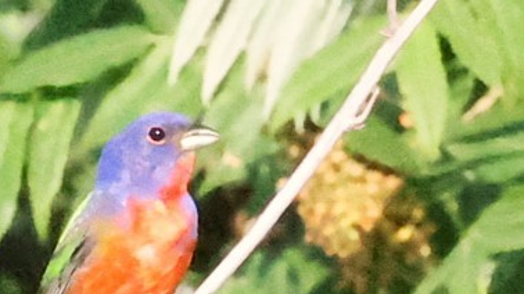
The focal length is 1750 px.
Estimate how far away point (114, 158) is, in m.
0.549
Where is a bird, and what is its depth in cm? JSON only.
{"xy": [107, 262], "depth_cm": 53.9}
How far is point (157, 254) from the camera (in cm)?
52.1
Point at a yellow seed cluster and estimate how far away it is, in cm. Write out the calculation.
Pixel: (366, 223)
Opposite edges: (295, 150), (416, 279)
Size in pixels = √((416 - 295)² + (279 - 150)²) = 177 px
Physical size ≈ 5.9 cm
Depth = focal length × physical size / size in pixels = 1750 × 5.9 / 177 = 58.3 cm
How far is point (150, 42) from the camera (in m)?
0.606
